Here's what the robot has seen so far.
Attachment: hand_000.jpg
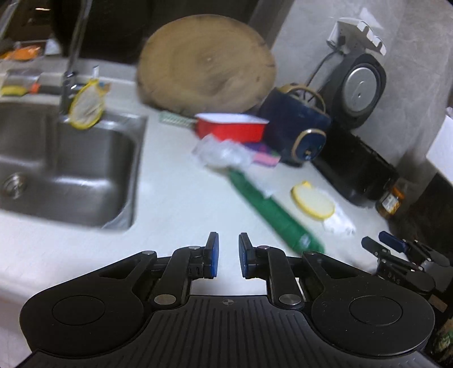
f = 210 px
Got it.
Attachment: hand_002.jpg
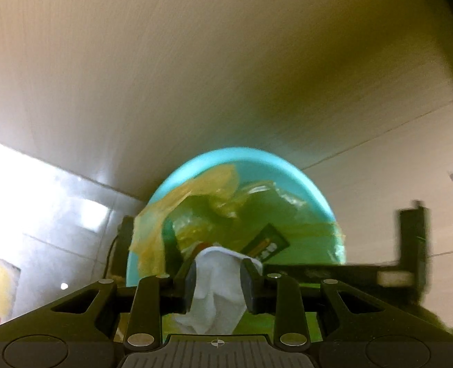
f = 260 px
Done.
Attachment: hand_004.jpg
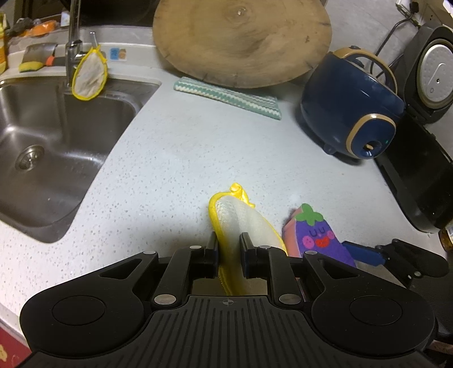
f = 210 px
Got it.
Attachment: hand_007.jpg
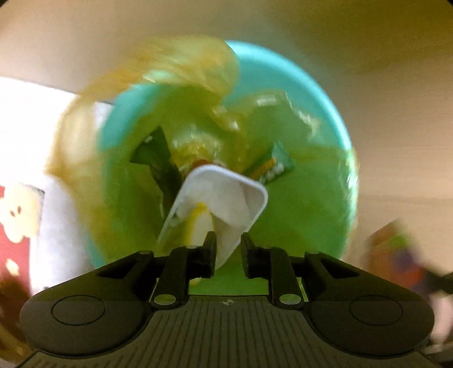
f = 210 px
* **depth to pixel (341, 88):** 204 mm
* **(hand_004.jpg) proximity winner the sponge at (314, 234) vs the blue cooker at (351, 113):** the sponge
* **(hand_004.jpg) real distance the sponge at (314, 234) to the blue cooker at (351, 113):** 244 mm
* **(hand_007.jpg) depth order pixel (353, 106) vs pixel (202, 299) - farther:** pixel (353, 106)
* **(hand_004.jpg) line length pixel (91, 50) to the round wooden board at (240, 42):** 327 mm
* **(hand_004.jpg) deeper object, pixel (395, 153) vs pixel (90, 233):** pixel (395, 153)
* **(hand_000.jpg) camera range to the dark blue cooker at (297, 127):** 514 mm
